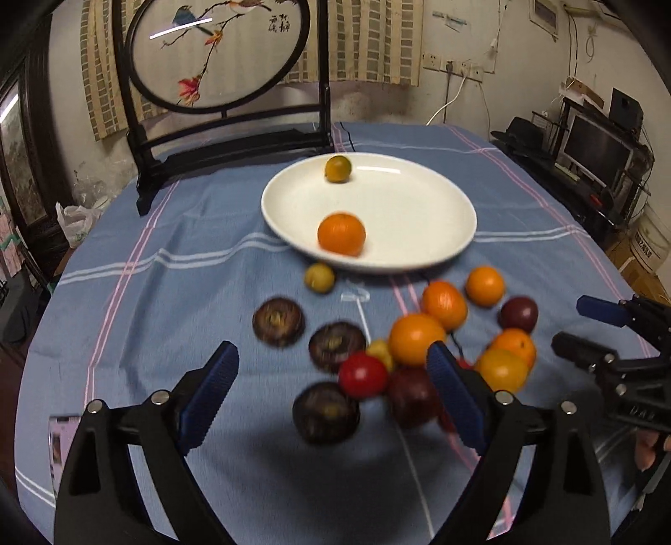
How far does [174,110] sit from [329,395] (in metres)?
0.449

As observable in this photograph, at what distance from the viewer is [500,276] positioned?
203mm

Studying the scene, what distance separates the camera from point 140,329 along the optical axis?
193mm

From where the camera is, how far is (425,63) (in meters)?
0.792

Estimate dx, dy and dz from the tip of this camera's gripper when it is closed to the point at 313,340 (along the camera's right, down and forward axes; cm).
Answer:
(-1.3, 1.2, 5.4)

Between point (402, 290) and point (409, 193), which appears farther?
point (409, 193)

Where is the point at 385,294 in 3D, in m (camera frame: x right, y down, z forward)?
(0.049, 0.017, 0.229)

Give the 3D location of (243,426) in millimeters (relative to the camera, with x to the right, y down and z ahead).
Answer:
(-61, 105, 151)

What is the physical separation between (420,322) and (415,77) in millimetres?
1023

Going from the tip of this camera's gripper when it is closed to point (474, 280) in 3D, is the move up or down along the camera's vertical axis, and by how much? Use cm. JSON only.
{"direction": "up", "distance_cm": 3.1}

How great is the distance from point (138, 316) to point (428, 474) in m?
0.279

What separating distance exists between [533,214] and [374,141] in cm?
35.9

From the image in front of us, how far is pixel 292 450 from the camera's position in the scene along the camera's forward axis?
0.141 meters

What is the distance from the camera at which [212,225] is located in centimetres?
30.7

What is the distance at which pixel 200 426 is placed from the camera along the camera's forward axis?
0.068 metres

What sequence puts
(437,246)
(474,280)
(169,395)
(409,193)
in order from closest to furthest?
(169,395) → (474,280) → (437,246) → (409,193)

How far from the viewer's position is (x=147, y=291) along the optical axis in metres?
0.220

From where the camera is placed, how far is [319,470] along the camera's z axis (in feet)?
0.431

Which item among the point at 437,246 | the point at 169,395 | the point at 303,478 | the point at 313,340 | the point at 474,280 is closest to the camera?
the point at 169,395

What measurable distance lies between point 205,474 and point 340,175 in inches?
14.52

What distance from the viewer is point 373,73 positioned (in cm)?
71.4

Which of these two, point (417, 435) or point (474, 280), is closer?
point (417, 435)

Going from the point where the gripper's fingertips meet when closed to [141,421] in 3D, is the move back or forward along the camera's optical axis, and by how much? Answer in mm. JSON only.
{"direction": "back", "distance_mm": 78}

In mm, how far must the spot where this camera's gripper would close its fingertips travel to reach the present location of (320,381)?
46

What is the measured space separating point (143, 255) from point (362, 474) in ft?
1.102

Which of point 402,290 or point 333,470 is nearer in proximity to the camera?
point 333,470

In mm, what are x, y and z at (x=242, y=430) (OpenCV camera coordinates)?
(-62, 108, 148)
